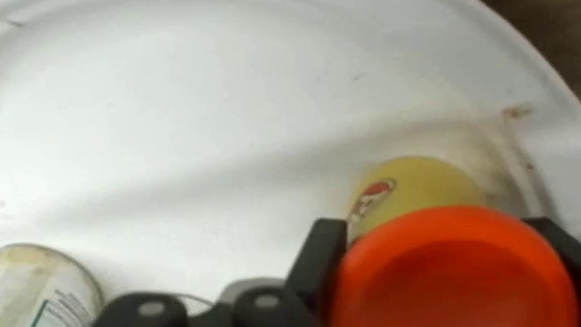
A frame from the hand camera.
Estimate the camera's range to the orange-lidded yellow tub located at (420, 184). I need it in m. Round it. 0.17m.
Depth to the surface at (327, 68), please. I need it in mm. 171mm.
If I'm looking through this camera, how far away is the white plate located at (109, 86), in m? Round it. 0.18m.
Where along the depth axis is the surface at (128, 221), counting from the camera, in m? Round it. 0.21m.
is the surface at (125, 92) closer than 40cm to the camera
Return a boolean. True
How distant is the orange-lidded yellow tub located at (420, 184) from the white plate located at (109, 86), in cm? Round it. 8cm.
